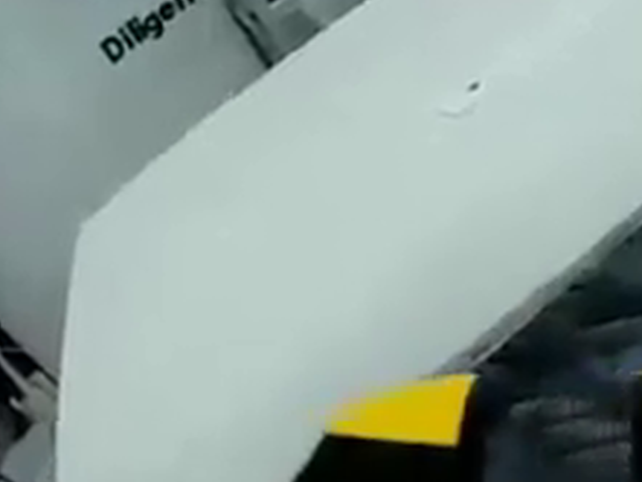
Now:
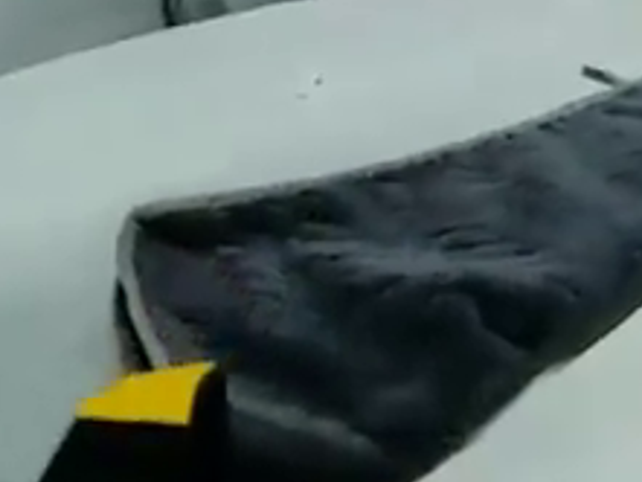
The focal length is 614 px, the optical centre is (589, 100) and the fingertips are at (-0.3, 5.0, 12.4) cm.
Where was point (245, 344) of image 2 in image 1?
out of view
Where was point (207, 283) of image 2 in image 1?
[528, 472]
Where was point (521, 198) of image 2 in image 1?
out of view
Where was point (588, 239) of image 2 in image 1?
out of view
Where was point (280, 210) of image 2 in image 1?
[557, 321]
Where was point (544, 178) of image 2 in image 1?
out of view
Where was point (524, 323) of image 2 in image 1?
out of view
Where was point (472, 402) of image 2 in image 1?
out of view
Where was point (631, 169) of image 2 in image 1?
out of view
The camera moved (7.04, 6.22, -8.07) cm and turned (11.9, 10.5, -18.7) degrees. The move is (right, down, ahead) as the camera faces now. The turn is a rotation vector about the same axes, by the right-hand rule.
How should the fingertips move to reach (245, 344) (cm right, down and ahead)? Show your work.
In image 1: out of view, so can't triangulate
Depth ≈ 18.6 cm
Right of the camera ≈ -12.6 cm
Down from the camera ≈ 8.9 cm
From the fingertips = (right, down, depth) − fingertips = (-12.6, 8.9, 18.6) − (-0.3, 5.0, 12.4) = (-12.3, 3.9, 6.2) cm
Is that point where the fingertips would close? no
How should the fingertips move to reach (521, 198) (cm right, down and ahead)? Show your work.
In image 1: out of view, so can't triangulate
Depth ≈ 30.7 cm
Right of the camera = (x − centre x) × depth / focal length = (521 − 589) × 30.7 / 614 = -3.4 cm
Down from the camera = (y − centre y) × depth / focal length = (198 − 100) × 30.7 / 614 = 4.9 cm
From the fingertips = (right, down, depth) − fingertips = (-3.4, 4.9, 30.7) − (-0.3, 5.0, 12.4) = (-3.1, -0.1, 18.3) cm
Is that point where the fingertips would close? no
